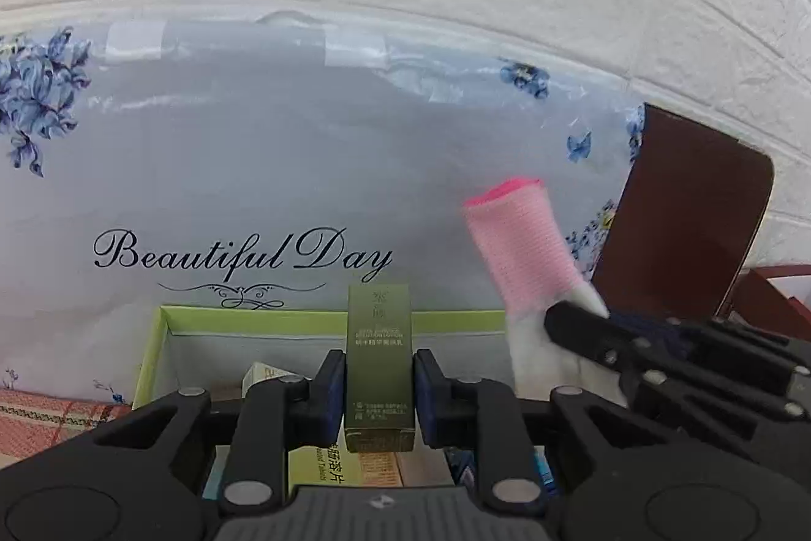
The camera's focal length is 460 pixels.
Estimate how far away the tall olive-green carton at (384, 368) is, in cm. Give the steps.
True size ≈ 2.0 cm
Edges: (347, 368), (412, 368)
Size in pixels = 412 - 347 = 65 px
Depth = focal length · true size / size in pixels = 460 · 2.0 / 65 = 14.2 cm
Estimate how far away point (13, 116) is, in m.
0.172
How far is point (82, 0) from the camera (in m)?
0.173
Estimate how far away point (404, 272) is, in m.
0.271
